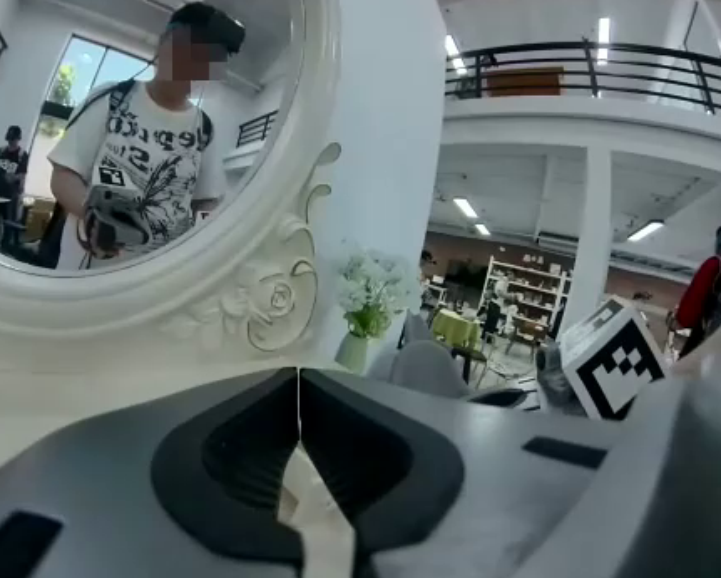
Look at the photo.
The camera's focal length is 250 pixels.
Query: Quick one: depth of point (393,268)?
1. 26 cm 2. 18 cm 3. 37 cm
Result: 3
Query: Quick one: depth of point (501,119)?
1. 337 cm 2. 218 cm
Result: 2
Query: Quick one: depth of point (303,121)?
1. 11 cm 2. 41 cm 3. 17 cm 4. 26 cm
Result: 4
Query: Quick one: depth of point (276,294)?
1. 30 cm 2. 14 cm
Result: 1
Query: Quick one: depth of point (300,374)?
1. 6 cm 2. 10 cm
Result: 2
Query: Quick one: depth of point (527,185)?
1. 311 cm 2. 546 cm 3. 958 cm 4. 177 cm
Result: 1
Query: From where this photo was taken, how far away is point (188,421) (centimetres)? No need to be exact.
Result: 6 cm
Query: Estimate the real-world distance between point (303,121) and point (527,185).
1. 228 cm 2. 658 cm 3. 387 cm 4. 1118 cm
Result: 3
